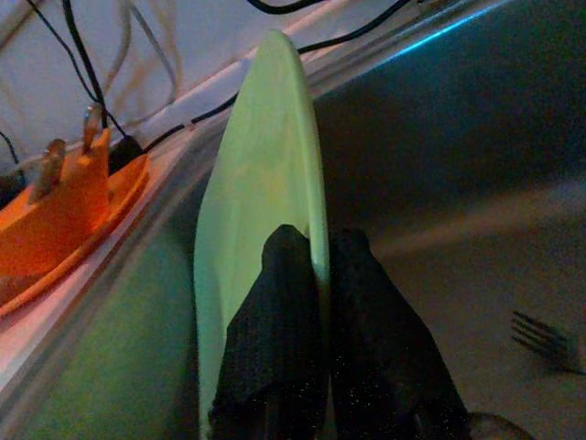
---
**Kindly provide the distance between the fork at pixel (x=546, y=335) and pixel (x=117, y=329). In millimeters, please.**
About 287 mm.

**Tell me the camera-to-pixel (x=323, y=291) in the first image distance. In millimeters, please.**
Somewhere near 76 mm.

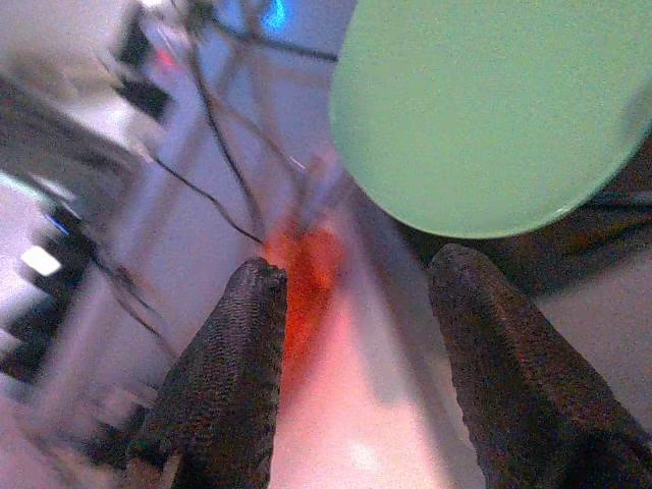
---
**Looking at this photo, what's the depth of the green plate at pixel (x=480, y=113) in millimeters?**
It's roughly 219 mm from the lens.

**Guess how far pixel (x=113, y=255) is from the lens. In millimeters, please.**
Roughly 545 mm from the viewpoint.

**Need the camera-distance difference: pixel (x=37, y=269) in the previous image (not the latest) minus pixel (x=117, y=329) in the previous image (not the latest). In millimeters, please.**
By about 62 mm.

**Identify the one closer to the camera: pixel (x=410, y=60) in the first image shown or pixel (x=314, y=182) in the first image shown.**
Pixel (x=314, y=182) in the first image shown is nearer the lens.

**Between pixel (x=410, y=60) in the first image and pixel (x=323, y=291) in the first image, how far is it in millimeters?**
Roughly 242 mm in a straight line.

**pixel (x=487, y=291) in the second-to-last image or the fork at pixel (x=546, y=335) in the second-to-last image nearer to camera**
The fork at pixel (x=546, y=335) in the second-to-last image, by the look of it.

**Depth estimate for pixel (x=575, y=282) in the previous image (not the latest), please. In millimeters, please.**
Its depth is about 264 mm.

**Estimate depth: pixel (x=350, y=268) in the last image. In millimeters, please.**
Approximately 374 mm.

